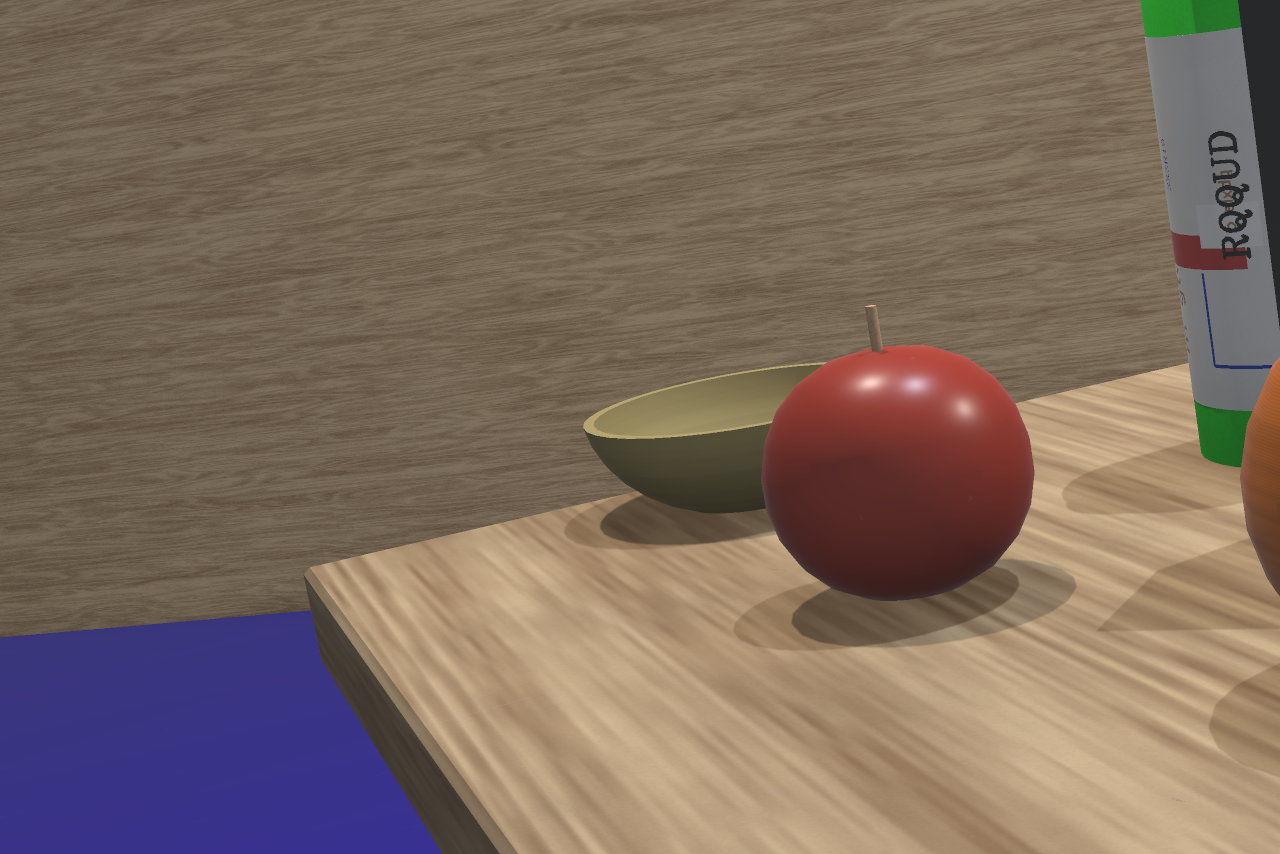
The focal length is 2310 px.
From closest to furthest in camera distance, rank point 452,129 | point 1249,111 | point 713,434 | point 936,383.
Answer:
point 936,383
point 1249,111
point 713,434
point 452,129

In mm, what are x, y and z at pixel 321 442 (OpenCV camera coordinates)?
(-585, 28, 4247)

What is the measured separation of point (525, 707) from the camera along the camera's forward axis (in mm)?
491

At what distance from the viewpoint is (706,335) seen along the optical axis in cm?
396.4

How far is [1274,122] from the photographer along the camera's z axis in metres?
0.485

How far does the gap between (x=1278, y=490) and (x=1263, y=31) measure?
0.435ft

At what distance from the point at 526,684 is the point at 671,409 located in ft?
0.629

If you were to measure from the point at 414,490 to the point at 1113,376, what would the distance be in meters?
1.279

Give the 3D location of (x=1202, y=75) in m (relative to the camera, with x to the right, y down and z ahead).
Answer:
(0.138, -0.086, 0.566)

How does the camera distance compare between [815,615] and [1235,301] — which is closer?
[815,615]

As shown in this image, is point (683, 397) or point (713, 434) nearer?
point (713, 434)

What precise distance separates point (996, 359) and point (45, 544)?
1.900 meters

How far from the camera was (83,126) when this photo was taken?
4.254 m

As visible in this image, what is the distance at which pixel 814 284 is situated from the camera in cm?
388.2

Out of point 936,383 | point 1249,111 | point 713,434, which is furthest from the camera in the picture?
point 713,434

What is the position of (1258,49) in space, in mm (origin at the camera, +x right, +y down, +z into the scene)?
(129, -79, 483)

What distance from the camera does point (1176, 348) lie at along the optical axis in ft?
12.192

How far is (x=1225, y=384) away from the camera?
58.5cm

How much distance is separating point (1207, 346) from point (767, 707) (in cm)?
18.9

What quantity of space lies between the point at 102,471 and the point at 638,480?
391.7 cm

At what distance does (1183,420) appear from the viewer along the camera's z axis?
0.653 meters

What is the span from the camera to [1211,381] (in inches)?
23.20

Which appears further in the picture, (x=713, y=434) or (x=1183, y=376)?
(x=1183, y=376)
